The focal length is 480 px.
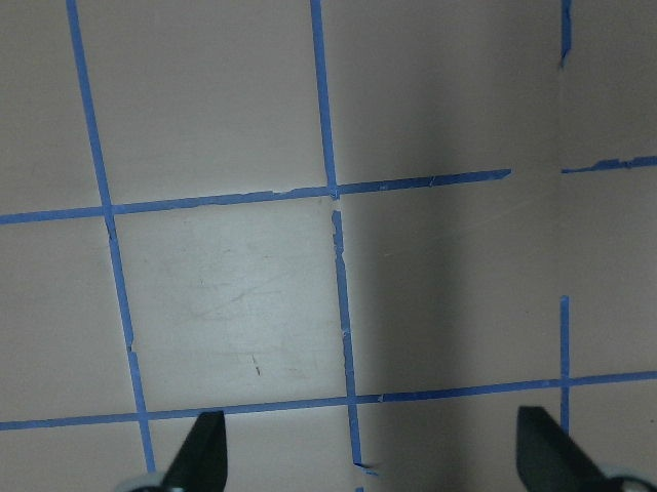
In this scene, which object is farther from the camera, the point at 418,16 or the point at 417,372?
the point at 417,372

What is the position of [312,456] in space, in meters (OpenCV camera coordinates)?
(-0.028, 0.248, 0.563)

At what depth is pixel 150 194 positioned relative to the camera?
49.6cm

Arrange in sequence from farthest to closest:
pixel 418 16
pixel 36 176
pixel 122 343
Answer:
pixel 122 343
pixel 36 176
pixel 418 16

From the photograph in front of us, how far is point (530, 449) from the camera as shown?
0.13 meters

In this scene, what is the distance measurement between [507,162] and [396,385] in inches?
10.70

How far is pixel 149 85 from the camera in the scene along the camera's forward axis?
18.58 inches

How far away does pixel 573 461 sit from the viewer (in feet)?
0.35

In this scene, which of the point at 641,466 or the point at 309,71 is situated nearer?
the point at 309,71

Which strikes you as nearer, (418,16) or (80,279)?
(418,16)

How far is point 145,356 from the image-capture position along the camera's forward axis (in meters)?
0.54

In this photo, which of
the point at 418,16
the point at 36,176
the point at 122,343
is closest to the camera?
the point at 418,16

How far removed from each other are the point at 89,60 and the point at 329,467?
0.51 meters

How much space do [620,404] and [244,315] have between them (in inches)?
17.32

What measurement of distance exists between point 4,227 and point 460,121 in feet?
1.59

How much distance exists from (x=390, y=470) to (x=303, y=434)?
11.4cm

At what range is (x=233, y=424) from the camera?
55.2 cm

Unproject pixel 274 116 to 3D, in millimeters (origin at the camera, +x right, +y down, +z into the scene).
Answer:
(-62, -129, 479)

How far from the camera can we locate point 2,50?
1.520ft

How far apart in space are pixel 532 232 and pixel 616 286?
114 mm

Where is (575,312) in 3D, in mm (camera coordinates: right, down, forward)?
(261, 73, 525)

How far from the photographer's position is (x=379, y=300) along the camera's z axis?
52.2 centimetres

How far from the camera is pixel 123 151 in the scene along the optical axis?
48.6 cm
